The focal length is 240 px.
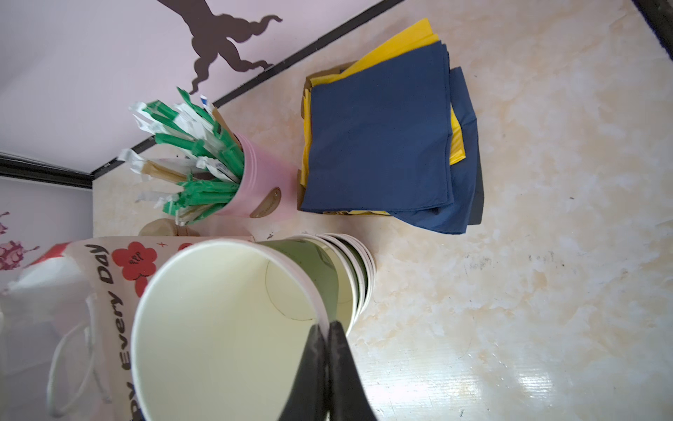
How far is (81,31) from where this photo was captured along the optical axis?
37.3 cm

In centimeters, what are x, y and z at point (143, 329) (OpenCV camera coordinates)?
(-7.8, 5.2, 10.0)

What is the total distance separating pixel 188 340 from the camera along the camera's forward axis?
118 millimetres

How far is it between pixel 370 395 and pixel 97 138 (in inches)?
30.85

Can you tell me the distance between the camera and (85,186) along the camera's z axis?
2.239 feet

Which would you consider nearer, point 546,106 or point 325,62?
point 546,106

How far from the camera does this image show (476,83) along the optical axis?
13.47 inches

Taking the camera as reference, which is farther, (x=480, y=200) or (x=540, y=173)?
(x=540, y=173)

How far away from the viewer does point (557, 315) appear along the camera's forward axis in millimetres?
279

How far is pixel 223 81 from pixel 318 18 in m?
0.234

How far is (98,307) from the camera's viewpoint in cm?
20.4

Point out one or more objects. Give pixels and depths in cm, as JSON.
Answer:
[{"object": "takeout coffee cup", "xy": [225, 328], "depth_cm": 13.9}]

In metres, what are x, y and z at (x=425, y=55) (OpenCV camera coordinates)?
(0.127, -0.174, 0.305)

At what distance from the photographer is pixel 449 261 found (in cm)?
32.6

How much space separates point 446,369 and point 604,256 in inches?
8.78

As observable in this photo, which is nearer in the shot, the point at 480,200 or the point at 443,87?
the point at 480,200

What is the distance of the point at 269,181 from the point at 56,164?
702mm

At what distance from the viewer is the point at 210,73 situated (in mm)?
496
